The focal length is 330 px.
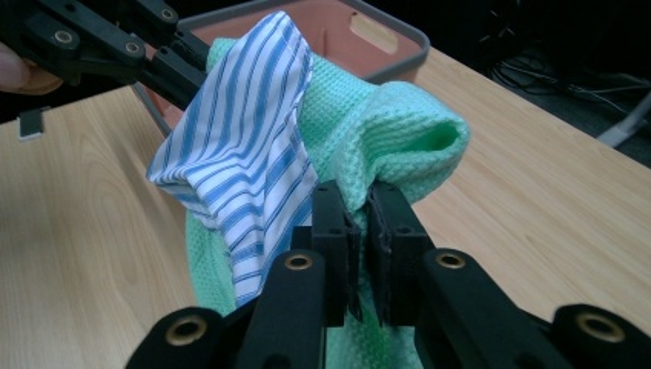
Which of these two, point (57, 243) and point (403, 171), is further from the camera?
point (57, 243)

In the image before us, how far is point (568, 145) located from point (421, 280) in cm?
40.0

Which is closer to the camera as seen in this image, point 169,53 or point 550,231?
point 169,53

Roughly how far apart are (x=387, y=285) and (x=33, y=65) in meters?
0.162

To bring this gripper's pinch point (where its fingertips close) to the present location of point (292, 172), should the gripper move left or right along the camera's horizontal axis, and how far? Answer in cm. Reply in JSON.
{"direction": "left", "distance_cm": 2.0}

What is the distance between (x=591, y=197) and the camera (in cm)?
32.5

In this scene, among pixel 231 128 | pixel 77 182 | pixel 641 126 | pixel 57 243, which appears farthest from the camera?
pixel 641 126

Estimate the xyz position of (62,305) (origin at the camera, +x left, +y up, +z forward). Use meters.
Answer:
(0.196, -0.090, 0.246)

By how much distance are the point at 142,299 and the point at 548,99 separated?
71.65 inches

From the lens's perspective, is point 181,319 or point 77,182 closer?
point 181,319

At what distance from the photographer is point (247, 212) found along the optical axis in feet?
0.375

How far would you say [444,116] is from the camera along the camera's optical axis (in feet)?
0.313

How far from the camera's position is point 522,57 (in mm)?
1763

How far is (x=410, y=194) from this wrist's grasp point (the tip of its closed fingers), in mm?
20

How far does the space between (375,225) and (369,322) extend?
2.7 cm

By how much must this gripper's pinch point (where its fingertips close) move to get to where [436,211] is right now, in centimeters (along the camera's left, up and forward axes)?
(-9.5, -1.9, 19.7)

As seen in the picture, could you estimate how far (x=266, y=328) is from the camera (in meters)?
0.053

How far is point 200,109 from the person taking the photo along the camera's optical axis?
0.131 m

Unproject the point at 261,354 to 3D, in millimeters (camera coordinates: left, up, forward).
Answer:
(9, -24, 48)

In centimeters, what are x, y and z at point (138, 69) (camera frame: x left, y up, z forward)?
(7.9, 4.8, 14.1)

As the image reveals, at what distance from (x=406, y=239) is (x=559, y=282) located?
26.6cm

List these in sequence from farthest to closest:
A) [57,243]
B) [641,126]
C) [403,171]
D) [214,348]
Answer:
[641,126] > [57,243] > [403,171] > [214,348]

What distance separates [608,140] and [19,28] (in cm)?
176.3

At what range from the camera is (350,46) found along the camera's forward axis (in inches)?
16.92

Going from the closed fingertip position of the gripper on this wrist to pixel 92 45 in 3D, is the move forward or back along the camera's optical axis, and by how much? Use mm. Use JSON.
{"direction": "forward", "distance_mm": 19}

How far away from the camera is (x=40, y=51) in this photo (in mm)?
128

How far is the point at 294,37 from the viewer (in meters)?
0.117
